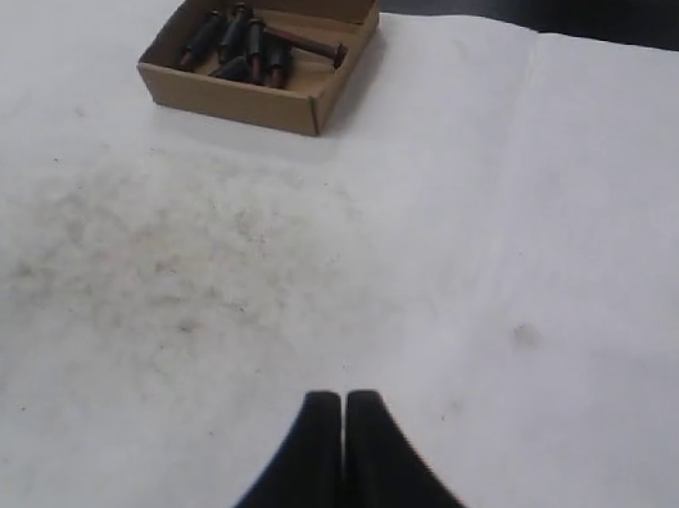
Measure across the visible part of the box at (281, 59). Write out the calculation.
Actual size ≈ 18.0 cm
Opposite edges: (139, 59), (360, 59)
Apparent size = 360 − 139 = 221 px
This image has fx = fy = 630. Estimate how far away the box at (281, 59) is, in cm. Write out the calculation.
Distance = focal length × actual size / apparent size = 630 × 18.0 / 221 = 51.3 cm
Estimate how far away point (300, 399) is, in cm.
37.1
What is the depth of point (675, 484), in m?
0.329
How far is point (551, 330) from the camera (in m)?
0.385
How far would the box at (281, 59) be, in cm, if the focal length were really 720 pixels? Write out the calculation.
Distance = focal length × actual size / apparent size = 720 × 18.0 / 221 = 58.6 cm
